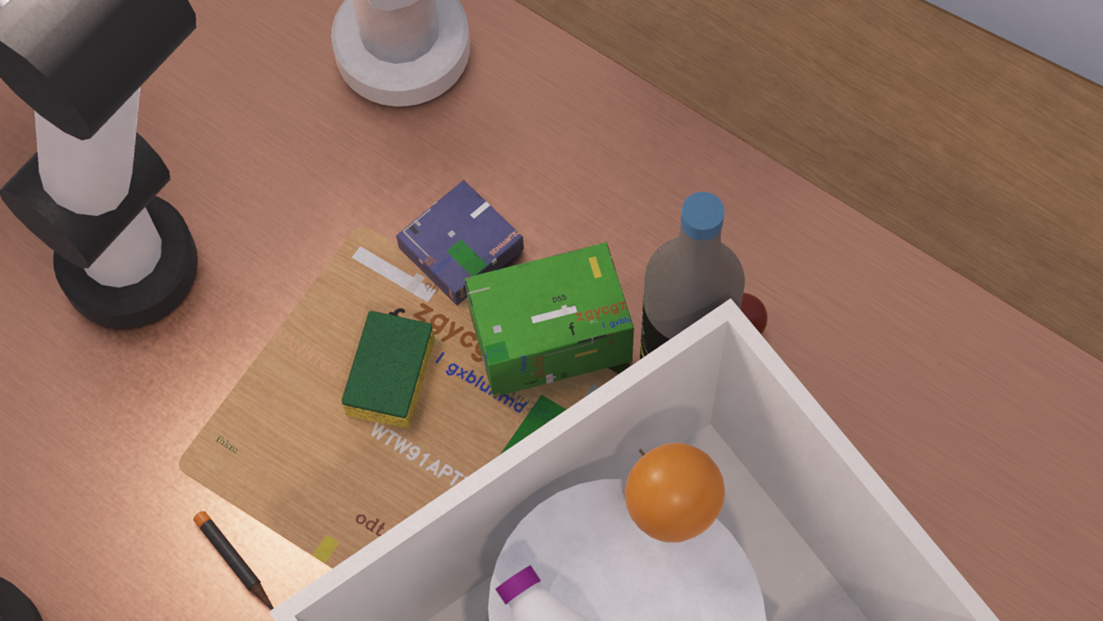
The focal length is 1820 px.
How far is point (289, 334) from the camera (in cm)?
157.3
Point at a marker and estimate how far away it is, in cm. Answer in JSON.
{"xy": [231, 556], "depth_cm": 148.1}
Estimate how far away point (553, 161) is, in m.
1.637
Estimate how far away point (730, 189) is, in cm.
162.2
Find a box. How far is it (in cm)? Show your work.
Pixel: (550, 319)
Edges: (477, 338), (625, 299)
Span in pixels = √((625 − 477)² + (338 − 299)²) = 153 px
Real span ≈ 12.6 cm
Distance = focal length × real span / span in pixels = 1820 × 12.6 / 153 = 149.9 cm
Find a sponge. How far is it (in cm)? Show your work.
Pixel: (388, 369)
Edges: (373, 421), (403, 317)
Span in pixels = √((403 − 373)² + (421 − 317)²) = 108 px
Real span ≈ 9.2 cm
Distance = focal length × real span / span in pixels = 1820 × 9.2 / 108 = 155.0 cm
